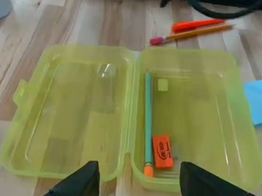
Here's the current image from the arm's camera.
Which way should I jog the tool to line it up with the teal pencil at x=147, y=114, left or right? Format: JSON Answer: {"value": "right"}
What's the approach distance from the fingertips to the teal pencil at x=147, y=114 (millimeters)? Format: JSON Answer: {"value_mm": 220}
